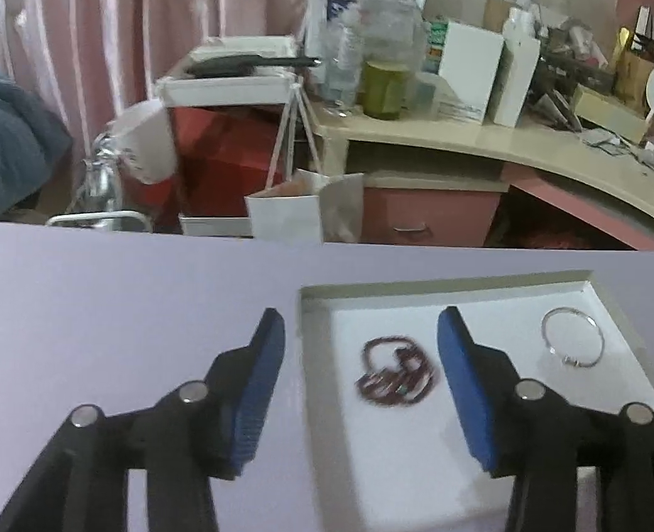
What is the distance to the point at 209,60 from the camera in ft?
2.013

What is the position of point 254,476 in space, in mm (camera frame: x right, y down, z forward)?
(-48, 134, 216)

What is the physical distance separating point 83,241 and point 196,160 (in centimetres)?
29.8

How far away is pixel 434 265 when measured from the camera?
0.366 metres

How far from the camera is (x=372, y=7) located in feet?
1.839

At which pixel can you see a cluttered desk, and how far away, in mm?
(521, 141), 664 mm

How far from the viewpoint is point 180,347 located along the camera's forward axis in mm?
281

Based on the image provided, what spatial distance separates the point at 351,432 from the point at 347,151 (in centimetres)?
53.7

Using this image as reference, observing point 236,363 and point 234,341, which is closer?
point 236,363

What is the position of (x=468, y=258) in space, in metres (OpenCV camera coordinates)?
(0.145, -0.006, 0.377)

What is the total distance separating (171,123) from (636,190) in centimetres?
85.7

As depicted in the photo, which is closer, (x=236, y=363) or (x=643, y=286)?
(x=236, y=363)

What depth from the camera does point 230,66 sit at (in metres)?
0.554

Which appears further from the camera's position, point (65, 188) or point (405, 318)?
point (65, 188)

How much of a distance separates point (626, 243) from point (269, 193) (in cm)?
68.5

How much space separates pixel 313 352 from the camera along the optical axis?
28.2 cm

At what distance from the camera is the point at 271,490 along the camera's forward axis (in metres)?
0.210

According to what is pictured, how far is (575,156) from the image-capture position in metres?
0.648
